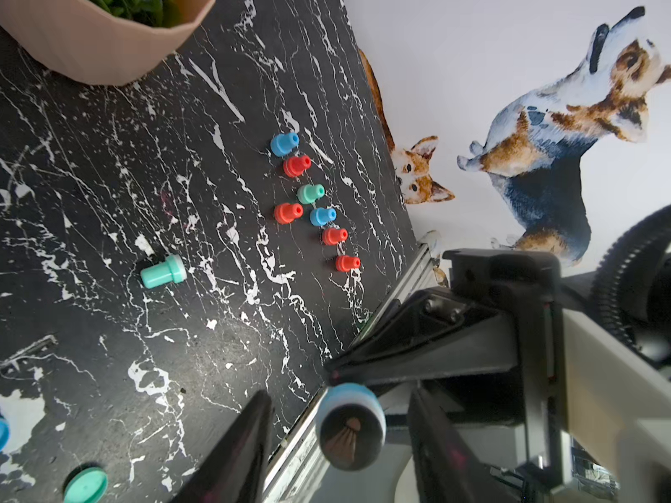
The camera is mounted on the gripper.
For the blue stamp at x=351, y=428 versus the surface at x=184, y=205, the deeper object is the surface at x=184, y=205.
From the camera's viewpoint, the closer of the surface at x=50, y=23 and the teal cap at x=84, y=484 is the surface at x=50, y=23.
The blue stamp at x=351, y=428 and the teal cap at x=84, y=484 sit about 269 millimetres from each other.
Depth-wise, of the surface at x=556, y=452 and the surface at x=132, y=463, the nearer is the surface at x=556, y=452.
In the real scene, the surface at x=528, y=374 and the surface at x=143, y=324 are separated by 309 millimetres, point to point.
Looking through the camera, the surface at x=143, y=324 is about 276 millimetres away.
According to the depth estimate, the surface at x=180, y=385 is 296 millimetres from the camera.
